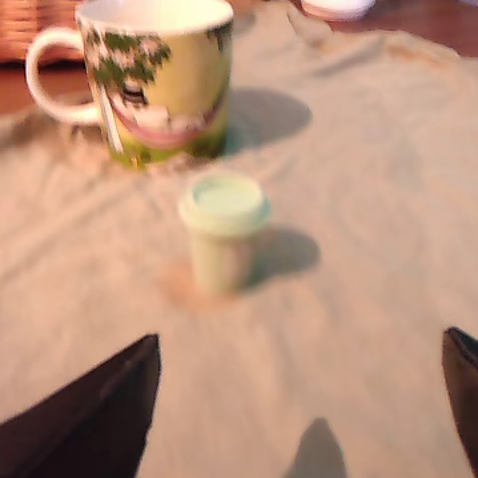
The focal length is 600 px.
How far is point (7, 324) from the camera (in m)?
0.23
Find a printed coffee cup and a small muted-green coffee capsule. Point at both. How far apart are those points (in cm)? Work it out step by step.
Printed coffee cup: at (153, 73), depth ≈ 29.6 cm
Small muted-green coffee capsule: at (224, 232), depth ≈ 22.2 cm
Difference across the image ≈ 8.6 cm
Depth difference = 29.6 - 22.2 = 7.4 cm
Total distance = sqrt(difference across the image^2 + depth difference^2) = sqrt(8.6^2 + 7.4^2) = 11.3 cm
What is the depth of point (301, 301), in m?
0.24
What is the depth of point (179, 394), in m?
0.20
